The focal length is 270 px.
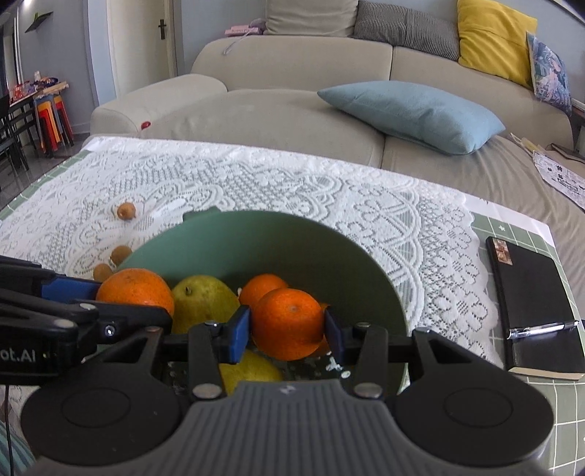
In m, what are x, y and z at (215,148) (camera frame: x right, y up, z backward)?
(-0.152, 0.206, -0.535)

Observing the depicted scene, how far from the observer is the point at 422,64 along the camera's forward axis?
858 mm

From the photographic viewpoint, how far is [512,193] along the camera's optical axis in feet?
1.481

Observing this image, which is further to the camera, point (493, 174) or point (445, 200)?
point (493, 174)

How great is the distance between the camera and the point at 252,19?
108.3 centimetres

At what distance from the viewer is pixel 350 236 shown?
12.83 inches

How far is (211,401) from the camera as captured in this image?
1.97 inches

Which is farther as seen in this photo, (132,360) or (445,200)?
(445,200)

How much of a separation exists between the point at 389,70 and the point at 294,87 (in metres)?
0.421

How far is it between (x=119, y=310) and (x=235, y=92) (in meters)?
1.104

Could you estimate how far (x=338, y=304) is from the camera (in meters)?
0.209

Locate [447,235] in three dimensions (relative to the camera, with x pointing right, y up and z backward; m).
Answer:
(0.219, 0.015, -0.332)

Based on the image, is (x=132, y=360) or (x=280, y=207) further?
(x=280, y=207)

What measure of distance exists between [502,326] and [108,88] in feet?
9.103

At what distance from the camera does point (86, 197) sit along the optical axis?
0.404m

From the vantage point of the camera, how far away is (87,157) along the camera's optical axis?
1.866 feet

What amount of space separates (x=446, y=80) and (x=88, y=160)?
4.257ft
